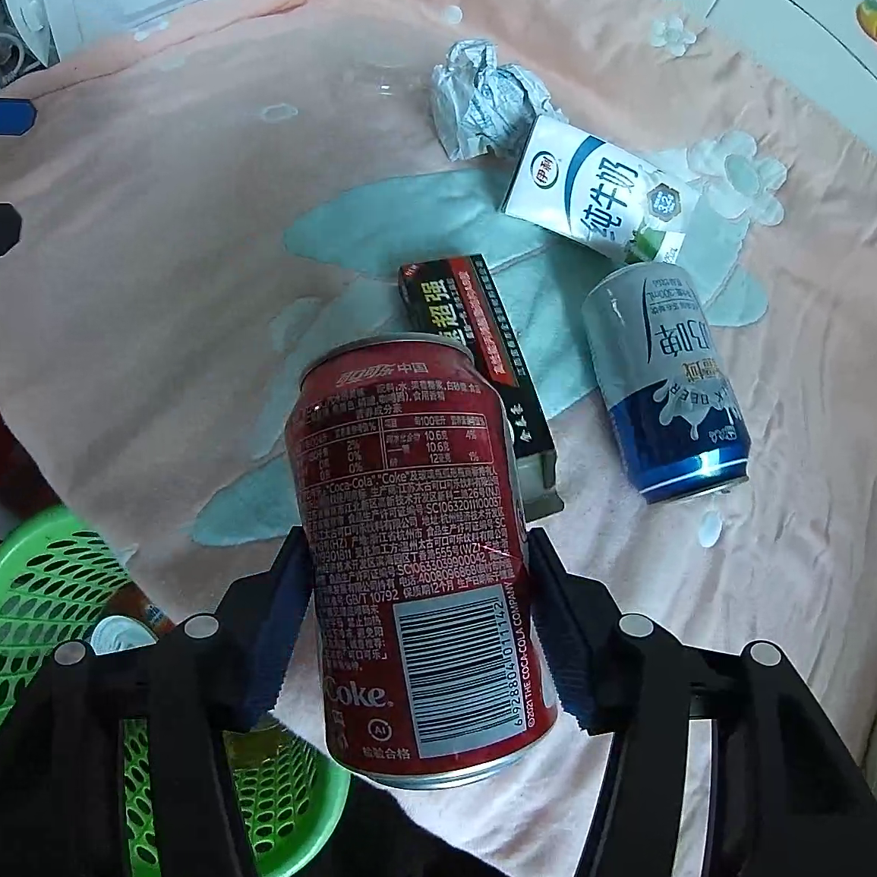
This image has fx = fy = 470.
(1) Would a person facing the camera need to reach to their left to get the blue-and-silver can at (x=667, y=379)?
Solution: Yes.
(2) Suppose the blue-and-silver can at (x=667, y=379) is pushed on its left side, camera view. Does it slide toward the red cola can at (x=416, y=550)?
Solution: No.
